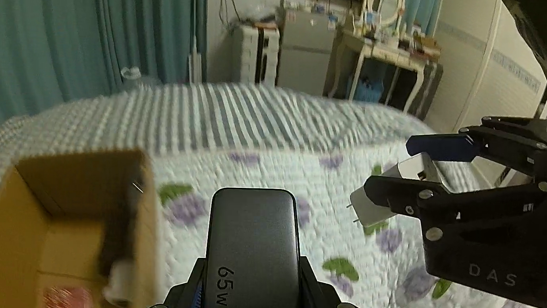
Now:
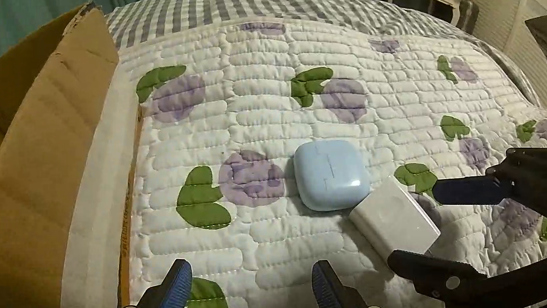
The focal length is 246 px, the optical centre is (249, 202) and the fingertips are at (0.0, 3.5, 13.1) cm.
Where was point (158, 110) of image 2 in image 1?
[174, 217]
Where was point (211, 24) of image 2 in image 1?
[208, 148]
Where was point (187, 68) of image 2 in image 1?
[193, 188]
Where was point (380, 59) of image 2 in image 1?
[325, 177]
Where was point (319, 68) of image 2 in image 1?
[280, 189]
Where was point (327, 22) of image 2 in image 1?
[290, 149]
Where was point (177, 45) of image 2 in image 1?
[184, 165]
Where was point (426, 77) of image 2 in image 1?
[359, 187]
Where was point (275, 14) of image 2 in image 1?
[254, 139]
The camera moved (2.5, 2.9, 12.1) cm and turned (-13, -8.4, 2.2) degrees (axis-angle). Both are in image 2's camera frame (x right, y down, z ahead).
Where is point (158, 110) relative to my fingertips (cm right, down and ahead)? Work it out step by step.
In image 1: (174, 217)
Lens distortion: too large to triangulate
Depth ~ 18.4 cm
Right of the camera ~ -7.5 cm
Down from the camera ~ -7.6 cm
Offset = (right, down, depth) - fingertips = (-7.5, -7.6, 18.4) - (0.0, 3.5, 13.1) = (-7.5, -11.1, 5.3) cm
Would closing now pinch that exact spot? no
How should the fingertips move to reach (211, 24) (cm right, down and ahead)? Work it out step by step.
In image 1: (208, 148)
Lens distortion: too large to triangulate
Depth ~ 19.2 cm
Right of the camera ~ -3.7 cm
Down from the camera ~ -17.4 cm
Offset = (right, down, depth) - fingertips = (-3.7, -17.4, 19.2) - (0.0, 3.5, 13.1) = (-3.7, -20.9, 6.1) cm
Would closing now pinch that exact spot? no
